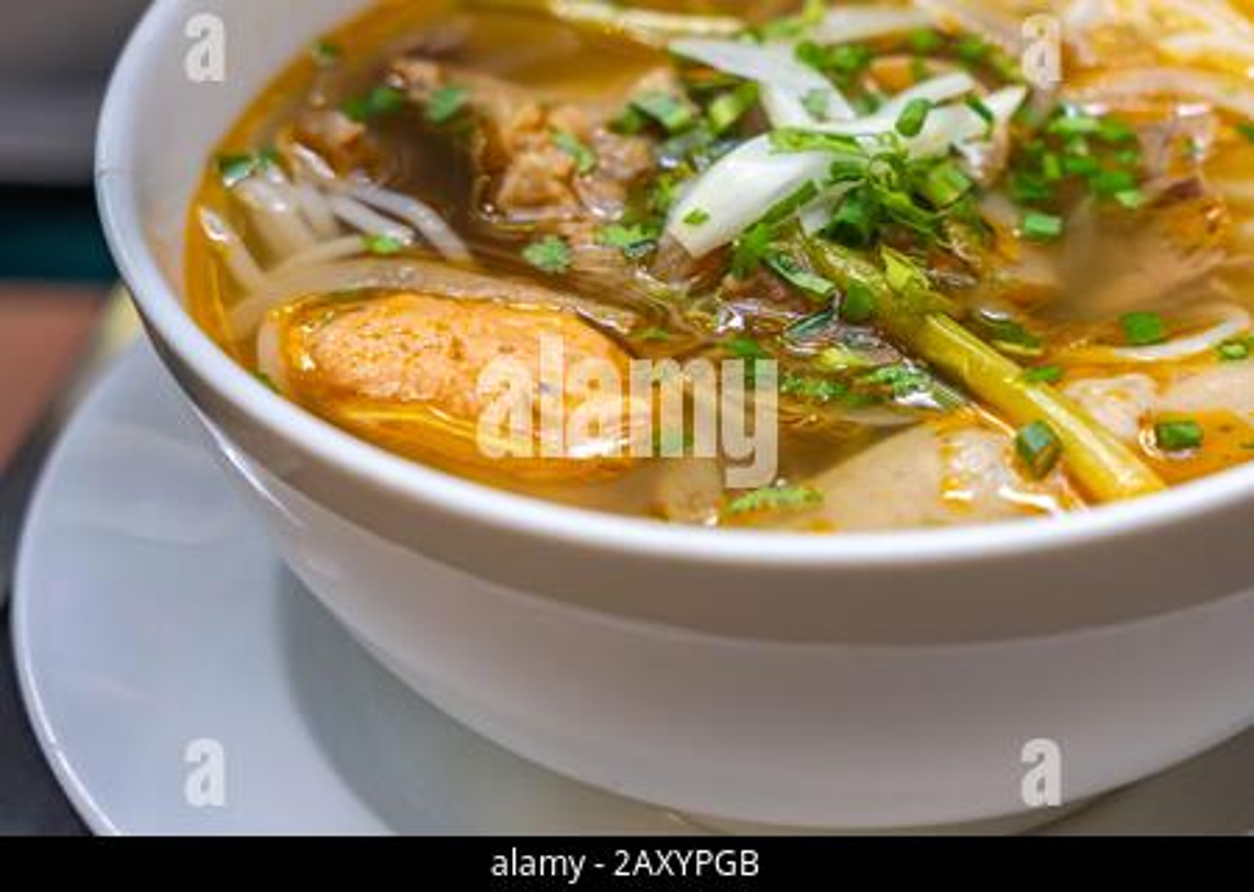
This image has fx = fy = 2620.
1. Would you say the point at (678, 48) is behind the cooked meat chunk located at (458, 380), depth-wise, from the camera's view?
yes
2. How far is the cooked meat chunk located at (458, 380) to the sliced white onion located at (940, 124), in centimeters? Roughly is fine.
Roughly 9 centimeters.
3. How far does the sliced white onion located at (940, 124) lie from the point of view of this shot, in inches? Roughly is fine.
Looks like 16 inches.
